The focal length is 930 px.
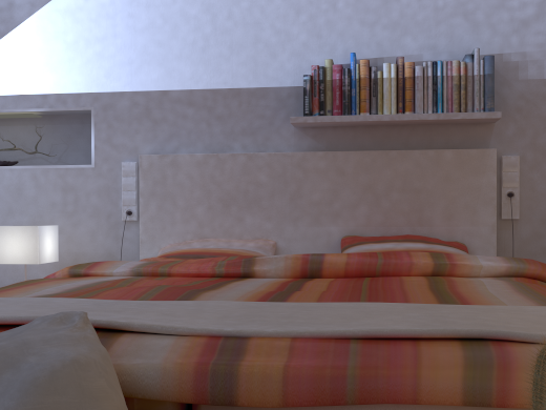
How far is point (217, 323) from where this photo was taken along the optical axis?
171 cm

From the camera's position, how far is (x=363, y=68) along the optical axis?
166 inches

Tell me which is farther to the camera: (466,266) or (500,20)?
(500,20)

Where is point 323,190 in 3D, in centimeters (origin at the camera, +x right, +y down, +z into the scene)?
(23, -6, 433)

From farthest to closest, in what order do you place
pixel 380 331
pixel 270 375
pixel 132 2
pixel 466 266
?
1. pixel 132 2
2. pixel 466 266
3. pixel 380 331
4. pixel 270 375

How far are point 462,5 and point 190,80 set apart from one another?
1.31 meters

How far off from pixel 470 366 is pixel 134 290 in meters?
1.18

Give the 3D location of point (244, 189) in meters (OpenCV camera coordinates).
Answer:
(-0.14, -0.07, 4.37)

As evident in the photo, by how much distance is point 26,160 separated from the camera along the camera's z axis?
4911 millimetres

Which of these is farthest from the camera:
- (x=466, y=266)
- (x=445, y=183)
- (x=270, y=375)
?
(x=445, y=183)

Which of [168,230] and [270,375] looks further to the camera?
[168,230]

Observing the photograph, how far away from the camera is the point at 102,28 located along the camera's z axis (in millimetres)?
4558

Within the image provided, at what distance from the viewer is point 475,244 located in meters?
4.25

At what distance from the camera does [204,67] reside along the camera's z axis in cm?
450

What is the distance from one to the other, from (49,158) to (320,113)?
1556mm

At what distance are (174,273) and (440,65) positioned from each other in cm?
161

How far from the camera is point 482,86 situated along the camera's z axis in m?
4.16

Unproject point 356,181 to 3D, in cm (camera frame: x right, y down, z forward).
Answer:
(38, -11, 431)

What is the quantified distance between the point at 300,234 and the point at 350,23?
1.02 meters

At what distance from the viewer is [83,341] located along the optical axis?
1.47 metres

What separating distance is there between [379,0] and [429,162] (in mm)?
799

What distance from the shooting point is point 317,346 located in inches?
62.2

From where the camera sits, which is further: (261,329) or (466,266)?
(466,266)
